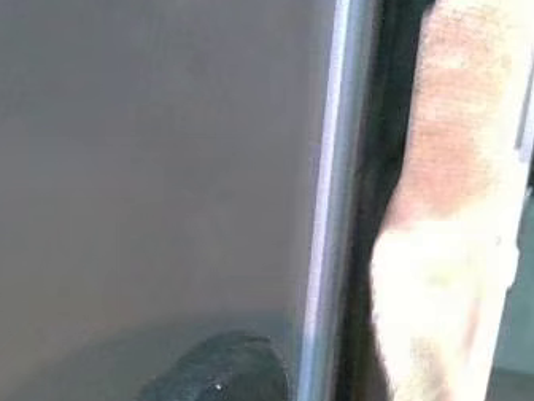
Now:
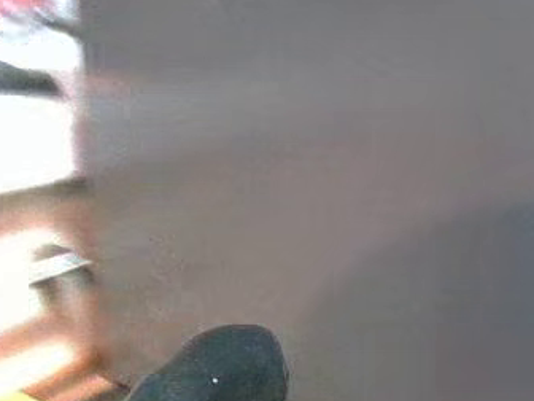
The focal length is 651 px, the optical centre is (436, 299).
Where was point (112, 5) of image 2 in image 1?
out of view
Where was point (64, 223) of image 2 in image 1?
out of view
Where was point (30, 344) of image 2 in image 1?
out of view
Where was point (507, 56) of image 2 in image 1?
out of view
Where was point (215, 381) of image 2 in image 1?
on the gripper
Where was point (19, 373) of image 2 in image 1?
out of view
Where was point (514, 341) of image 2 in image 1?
out of view
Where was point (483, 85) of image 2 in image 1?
out of view
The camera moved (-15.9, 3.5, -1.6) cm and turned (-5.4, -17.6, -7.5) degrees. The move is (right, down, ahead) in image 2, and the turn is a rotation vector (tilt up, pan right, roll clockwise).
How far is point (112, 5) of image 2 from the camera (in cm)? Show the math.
Same point in image 1: out of view, so can't triangulate
Estimated depth ≈ 30.0 cm
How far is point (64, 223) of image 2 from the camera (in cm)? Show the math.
Same point in image 1: out of view, so can't triangulate
Estimated depth ≈ 35.7 cm
